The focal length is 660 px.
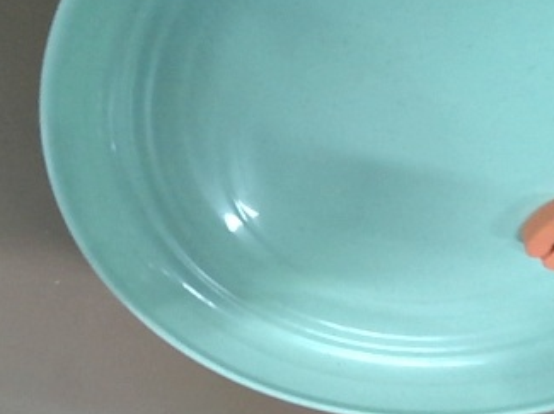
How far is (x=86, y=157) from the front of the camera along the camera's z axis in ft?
0.584

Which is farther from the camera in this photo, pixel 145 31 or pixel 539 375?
pixel 539 375

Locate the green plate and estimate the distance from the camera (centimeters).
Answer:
(396, 103), 17.2 centimeters

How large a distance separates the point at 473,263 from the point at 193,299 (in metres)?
0.090

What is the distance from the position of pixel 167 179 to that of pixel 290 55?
0.053m

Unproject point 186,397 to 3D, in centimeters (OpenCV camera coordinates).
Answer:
(-4.1, 8.6, 29.2)

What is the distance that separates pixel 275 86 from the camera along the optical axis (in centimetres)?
17.3

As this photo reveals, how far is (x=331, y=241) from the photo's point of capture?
0.205 meters

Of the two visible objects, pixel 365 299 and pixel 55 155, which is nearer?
pixel 55 155

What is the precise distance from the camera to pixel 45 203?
0.724 ft

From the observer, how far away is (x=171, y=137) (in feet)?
0.605

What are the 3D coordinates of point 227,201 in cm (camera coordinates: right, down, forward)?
(-1.5, -0.1, 19.9)

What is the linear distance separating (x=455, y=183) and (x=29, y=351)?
0.196 metres

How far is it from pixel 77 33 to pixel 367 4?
0.216 ft

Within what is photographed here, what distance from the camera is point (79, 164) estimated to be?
0.178m

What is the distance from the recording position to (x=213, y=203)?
19.9 cm

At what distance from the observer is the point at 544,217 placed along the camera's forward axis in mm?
187

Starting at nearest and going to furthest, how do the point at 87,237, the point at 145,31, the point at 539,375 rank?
the point at 145,31, the point at 87,237, the point at 539,375
